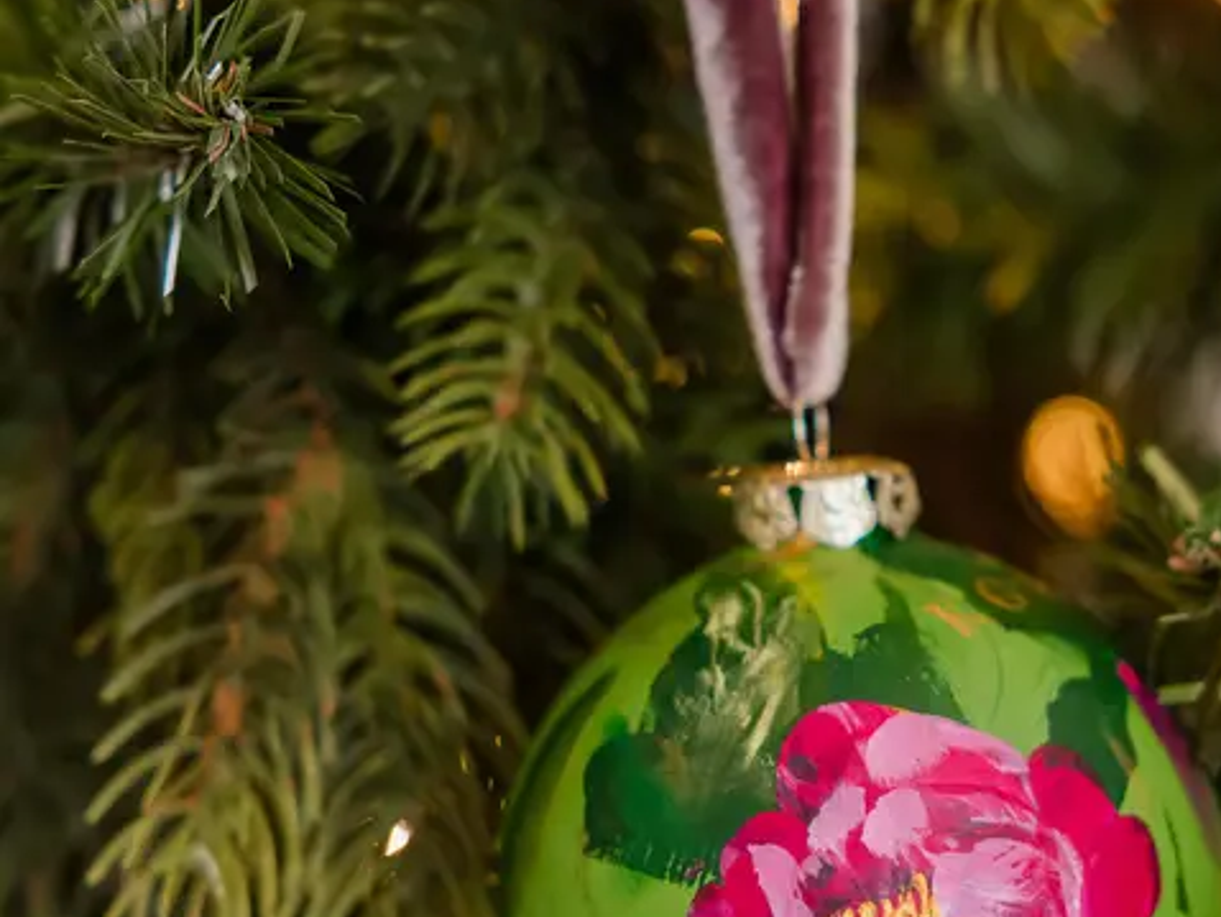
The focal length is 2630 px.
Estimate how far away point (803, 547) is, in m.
0.297
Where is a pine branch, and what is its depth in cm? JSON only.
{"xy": [310, 747], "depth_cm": 28.8}
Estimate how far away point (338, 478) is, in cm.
30.2
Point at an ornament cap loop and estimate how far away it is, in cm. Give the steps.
Pixel: (821, 501)
Opposite edges: (731, 504), (918, 499)
Span in the image = √((918 − 731)² + (504 − 499)²) = 187 px
Actual span ≈ 2.1 cm
Distance = focal length × actual span ÷ span in the image = 2630 × 2.1 ÷ 187 = 29.5 cm
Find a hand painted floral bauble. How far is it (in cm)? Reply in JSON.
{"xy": [864, 892], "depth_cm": 27.2}
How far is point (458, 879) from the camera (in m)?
0.300
